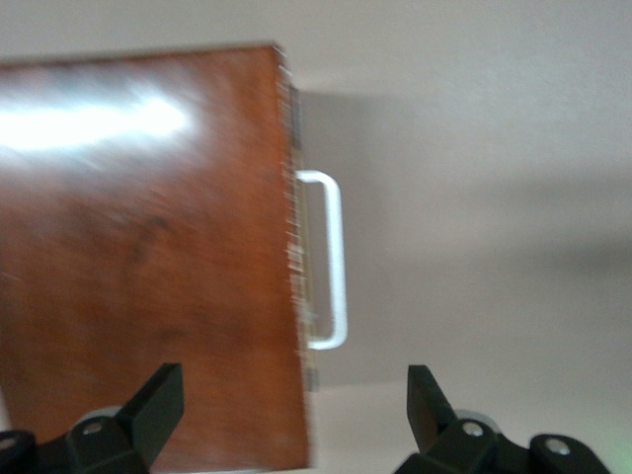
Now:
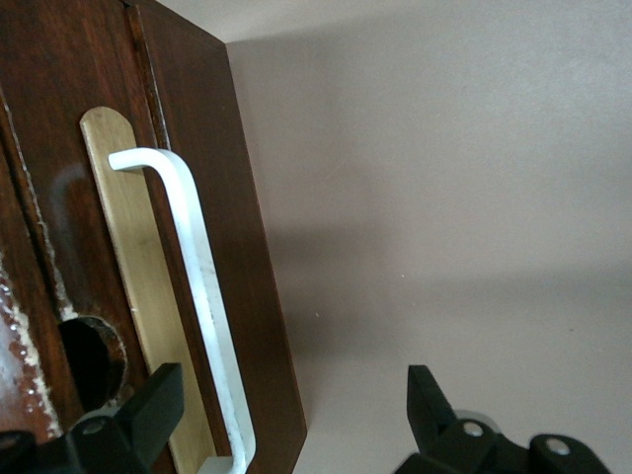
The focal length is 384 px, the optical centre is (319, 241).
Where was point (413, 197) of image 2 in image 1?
[398, 205]
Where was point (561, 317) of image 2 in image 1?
[467, 279]
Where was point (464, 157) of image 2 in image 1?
[429, 186]
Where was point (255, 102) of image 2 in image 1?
[307, 133]
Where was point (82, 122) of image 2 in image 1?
[291, 159]
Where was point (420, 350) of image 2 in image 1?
[390, 297]
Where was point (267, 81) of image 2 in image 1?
[317, 121]
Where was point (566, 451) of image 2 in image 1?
on the gripper
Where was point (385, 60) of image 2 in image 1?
[392, 124]
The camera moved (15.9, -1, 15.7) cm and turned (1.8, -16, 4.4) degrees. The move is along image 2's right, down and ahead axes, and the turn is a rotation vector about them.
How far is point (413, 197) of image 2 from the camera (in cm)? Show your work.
In image 1: (398, 205)
Lens distortion: small
Corrected for the turn = (398, 205) rotated by (-1.8, 16, -4.4) degrees = (516, 203)
Parallax in x = 516 − 413 = 103 px
Pixels from centre = 516 − 319 = 197 px
Depth = (focal length × move right − pixels from centre × move ahead) ÷ parallax = (384 × 15.9 − 197 × 15.7) ÷ 103 = (6105.6 − 3092.9) ÷ 103 = 3012.7 ÷ 103 = 29.2 cm
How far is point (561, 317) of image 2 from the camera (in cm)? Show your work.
In image 1: (467, 279)
Lens distortion: small
Corrected for the turn = (467, 279) rotated by (-1.8, 16, -4.4) degrees = (614, 281)
Parallax in x = 614 − 561 = 53 px
Pixels from centre = 614 − 319 = 295 px
Depth = (focal length × move right − pixels from centre × move ahead) ÷ parallax = (384 × 15.9 − 295 × 15.7) ÷ 53 = (6105.6 − 4631.5) ÷ 53 = 1474.1 ÷ 53 = 27.8 cm
